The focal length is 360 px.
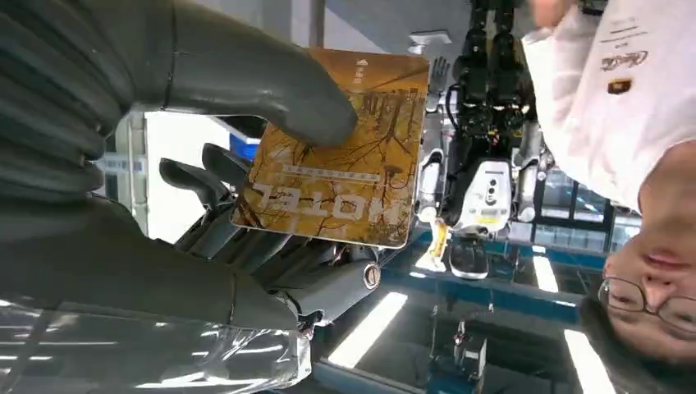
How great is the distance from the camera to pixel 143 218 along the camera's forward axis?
3.173m

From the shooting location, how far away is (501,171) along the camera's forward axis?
1.789 m

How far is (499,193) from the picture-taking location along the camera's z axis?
1.798 m
